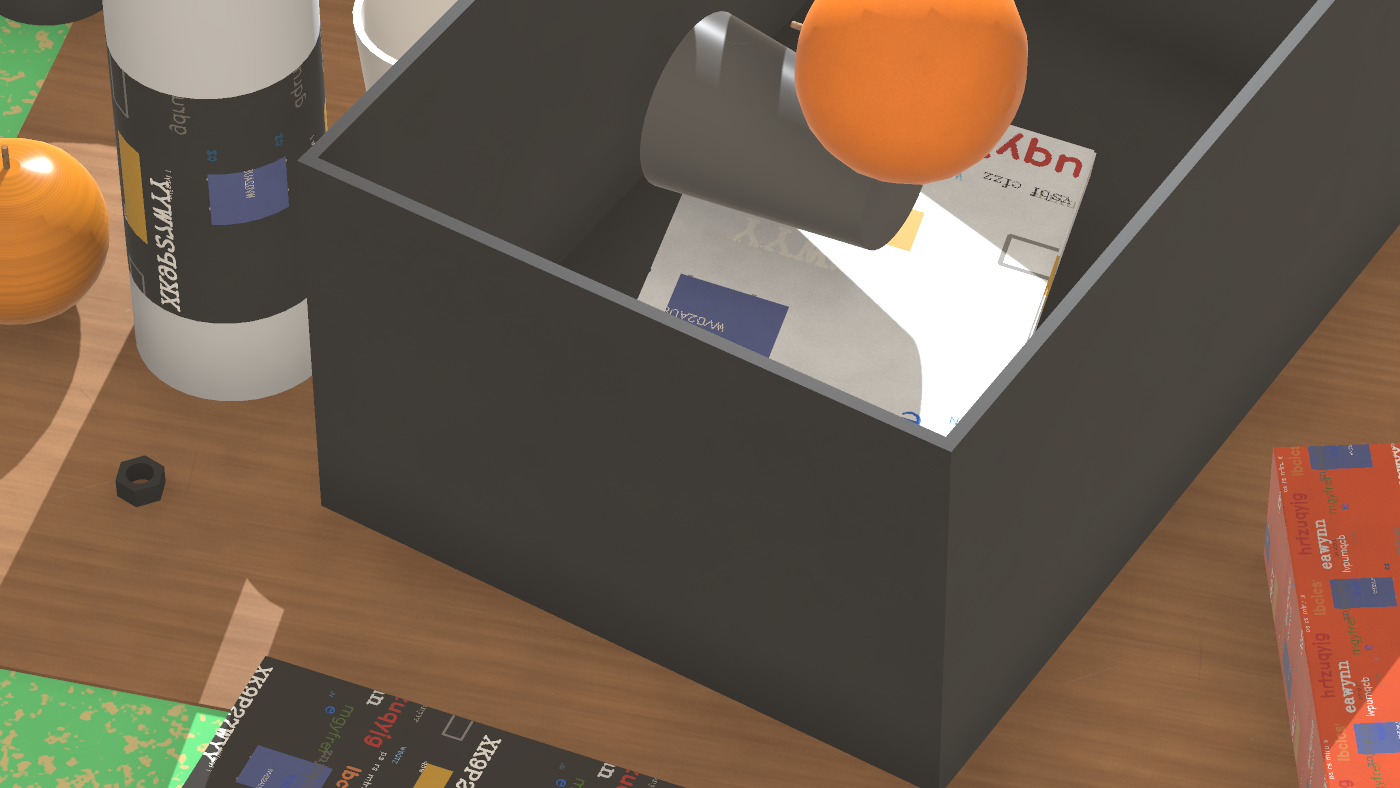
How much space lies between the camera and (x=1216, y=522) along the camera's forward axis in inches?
85.62

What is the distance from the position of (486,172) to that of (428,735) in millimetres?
223

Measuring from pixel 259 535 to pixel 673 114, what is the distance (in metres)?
0.212

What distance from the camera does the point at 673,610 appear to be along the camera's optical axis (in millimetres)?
2102

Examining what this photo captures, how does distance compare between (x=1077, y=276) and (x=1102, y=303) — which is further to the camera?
(x=1077, y=276)

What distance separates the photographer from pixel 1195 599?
2.148m

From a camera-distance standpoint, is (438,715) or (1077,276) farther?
(1077,276)

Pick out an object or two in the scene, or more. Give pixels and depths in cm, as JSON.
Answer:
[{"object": "cup", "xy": [757, 140], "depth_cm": 215.5}]

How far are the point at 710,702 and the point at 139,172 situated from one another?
0.279 meters

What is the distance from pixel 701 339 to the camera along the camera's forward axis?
200.0cm

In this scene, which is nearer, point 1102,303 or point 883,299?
point 1102,303

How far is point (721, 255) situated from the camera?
86.22 inches

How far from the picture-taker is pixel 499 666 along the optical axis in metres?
2.127

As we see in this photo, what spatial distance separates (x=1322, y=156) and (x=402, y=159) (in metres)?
0.333

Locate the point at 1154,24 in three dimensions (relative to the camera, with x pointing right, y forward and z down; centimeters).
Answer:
(17.6, 234.5, -14.3)

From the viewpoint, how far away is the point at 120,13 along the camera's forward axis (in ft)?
6.902

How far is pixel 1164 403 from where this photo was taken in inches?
83.79

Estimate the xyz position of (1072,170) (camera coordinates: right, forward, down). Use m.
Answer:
(0.139, 2.248, -0.083)
